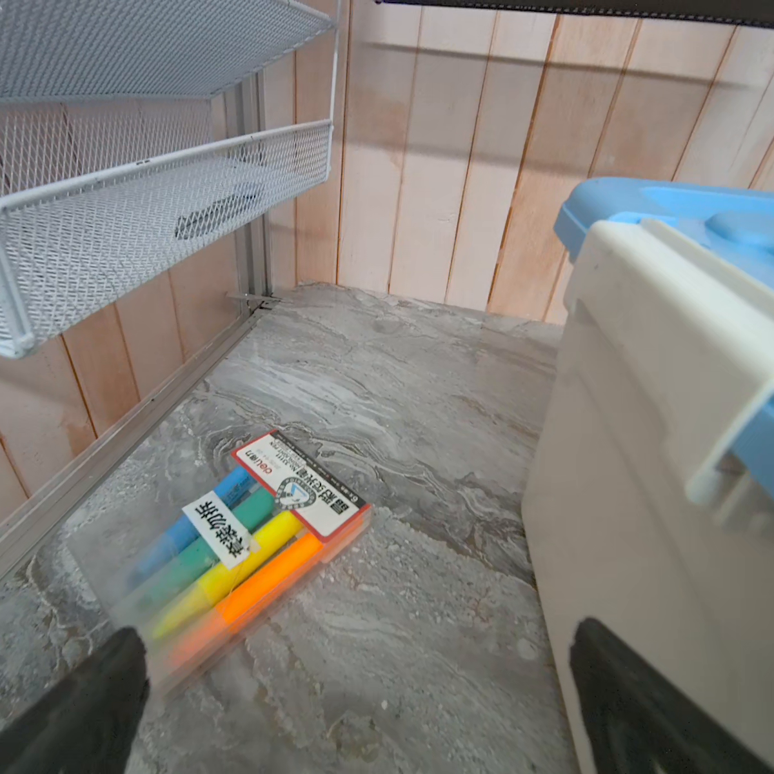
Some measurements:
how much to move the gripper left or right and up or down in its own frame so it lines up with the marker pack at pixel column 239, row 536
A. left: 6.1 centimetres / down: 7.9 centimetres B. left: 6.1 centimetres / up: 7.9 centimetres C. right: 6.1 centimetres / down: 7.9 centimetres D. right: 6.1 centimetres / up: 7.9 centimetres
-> A
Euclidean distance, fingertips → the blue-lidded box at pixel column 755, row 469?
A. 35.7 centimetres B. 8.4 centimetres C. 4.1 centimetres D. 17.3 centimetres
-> B
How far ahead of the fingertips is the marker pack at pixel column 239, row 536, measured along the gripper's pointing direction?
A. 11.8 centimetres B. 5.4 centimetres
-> A
